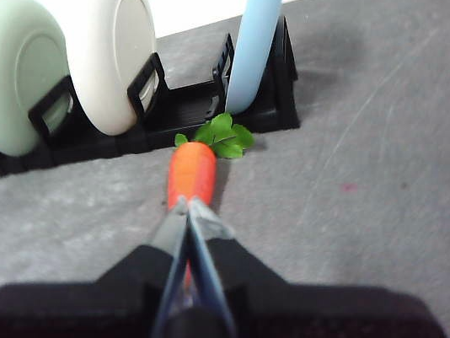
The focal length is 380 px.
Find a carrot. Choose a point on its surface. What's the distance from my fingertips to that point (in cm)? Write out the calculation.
Where the fingertips would meet: at (188, 209), depth ≈ 13.4 cm
Carrot: at (192, 169), depth ≈ 32.2 cm
Ahead = object depth - fingertip depth = 32.2 - 13.4 = 18.8 cm
Right of the fingertips ≈ 0.3 cm
Down from the fingertips ≈ 0.2 cm
Distance = √(ahead² + right² + down²) = √(18.8² + 0.3² + 0.2²) = 18.8 cm
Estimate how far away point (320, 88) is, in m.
0.421
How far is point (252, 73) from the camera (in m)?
0.327
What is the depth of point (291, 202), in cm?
29.8
